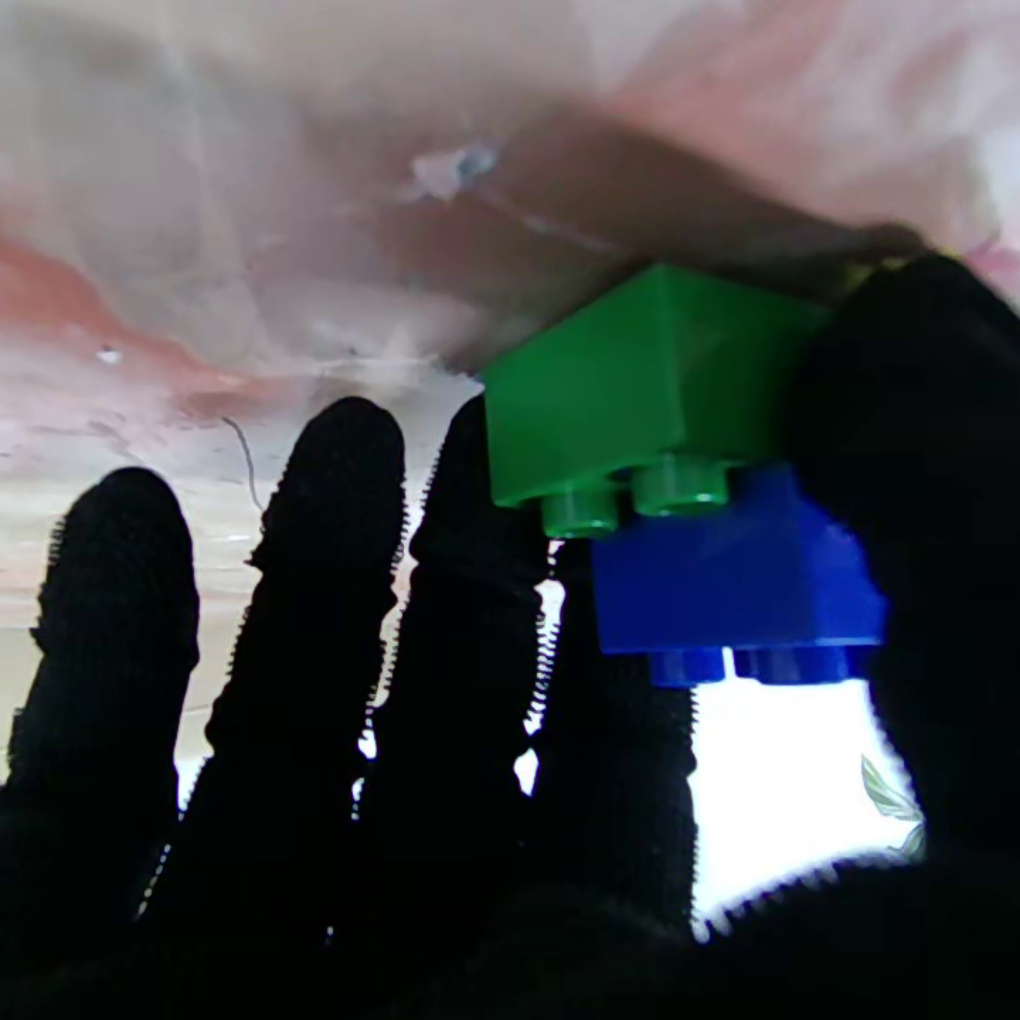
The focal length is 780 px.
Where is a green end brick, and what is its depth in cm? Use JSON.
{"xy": [632, 401], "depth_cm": 7.8}
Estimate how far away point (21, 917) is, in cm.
8.5
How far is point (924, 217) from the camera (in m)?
0.08
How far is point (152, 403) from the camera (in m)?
0.11
